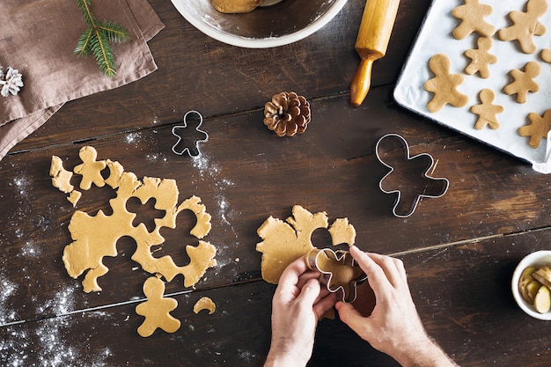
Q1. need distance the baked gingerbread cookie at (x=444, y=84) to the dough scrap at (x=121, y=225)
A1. 47.8 cm

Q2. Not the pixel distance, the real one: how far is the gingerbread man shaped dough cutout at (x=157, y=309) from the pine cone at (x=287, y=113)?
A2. 32.2 cm

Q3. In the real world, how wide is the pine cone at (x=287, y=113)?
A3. 6.1 cm

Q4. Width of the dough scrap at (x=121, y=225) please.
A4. 20.0 cm

